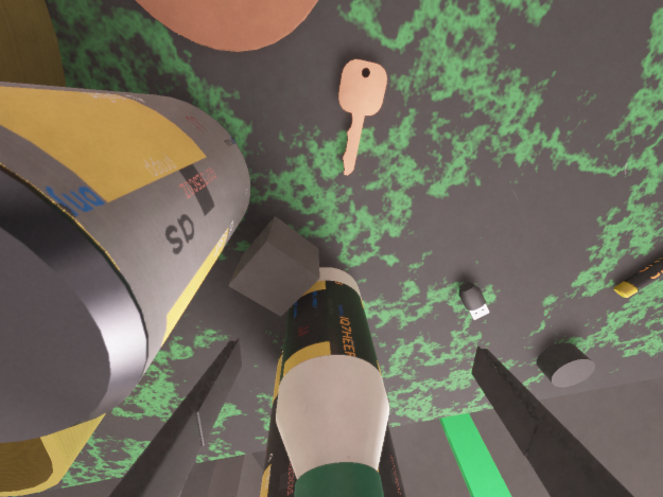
**How far is the bottle at pixel (332, 395) from the can at pixel (99, 243) in centimetres? Number only.**
8.6

**Looking at this photo, is the plug at pixel (473, 300) or the cube at pixel (277, 267) farther from where the picture was taken?**
plug

**Who is nearer to the camera, the key at pixel (360, 102) or the bottle at pixel (332, 395)?**
bottle

**Estimate how far the cap at pixel (564, 365) lies from the cube at pixel (277, 267) in the physical scene. Give it in centimetres. Number only.**
24.5

**Estimate the camera's range to the can at pixel (99, 243). Give it in centimetres. Number only.**
4.3

**Distance of the cap at pixel (564, 365) from camera < 10 centimetres?**
No.

**What distance is point (626, 388) from the camera at in centimetres? Number only.**
176.2

